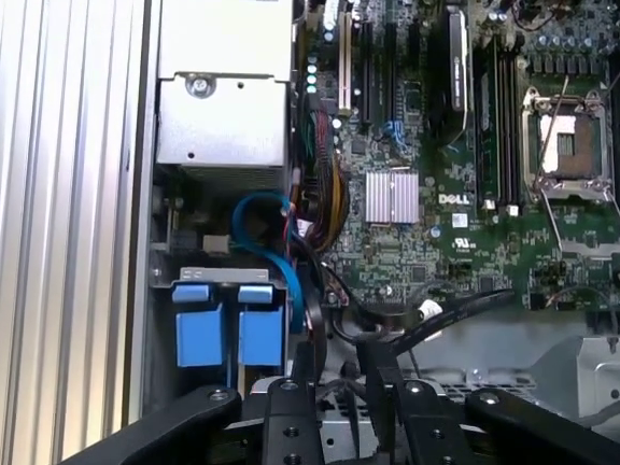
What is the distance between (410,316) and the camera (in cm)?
34.4

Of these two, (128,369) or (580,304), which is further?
(580,304)

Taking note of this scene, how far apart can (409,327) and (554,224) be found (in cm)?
14.0

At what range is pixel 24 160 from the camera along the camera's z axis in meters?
0.365

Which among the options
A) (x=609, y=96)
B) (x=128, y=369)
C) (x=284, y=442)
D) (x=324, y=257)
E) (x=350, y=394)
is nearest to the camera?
(x=284, y=442)

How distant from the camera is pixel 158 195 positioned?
0.728ft

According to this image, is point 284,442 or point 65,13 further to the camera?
point 65,13

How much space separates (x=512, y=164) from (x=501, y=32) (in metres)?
0.114

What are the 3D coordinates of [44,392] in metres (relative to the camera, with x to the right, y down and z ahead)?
(-0.221, 0.133, 0.350)

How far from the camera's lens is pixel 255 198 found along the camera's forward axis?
0.901ft

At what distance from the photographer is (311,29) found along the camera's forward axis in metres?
0.350

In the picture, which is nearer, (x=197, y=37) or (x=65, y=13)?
(x=197, y=37)

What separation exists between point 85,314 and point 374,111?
29.9 centimetres

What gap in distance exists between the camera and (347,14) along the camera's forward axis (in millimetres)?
352

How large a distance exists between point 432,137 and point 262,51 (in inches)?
6.53

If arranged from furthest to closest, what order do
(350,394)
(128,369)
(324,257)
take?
(324,257) > (350,394) > (128,369)

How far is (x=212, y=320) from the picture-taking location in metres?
0.210

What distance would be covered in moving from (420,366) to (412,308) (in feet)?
0.177

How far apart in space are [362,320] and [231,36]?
0.231 meters

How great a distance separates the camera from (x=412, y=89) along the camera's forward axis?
362 millimetres

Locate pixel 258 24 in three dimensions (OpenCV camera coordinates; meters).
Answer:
(-0.026, -0.105, 0.212)

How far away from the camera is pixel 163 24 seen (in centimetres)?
20.9

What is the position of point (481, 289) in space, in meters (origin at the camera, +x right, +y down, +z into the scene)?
(0.143, 0.047, 0.355)
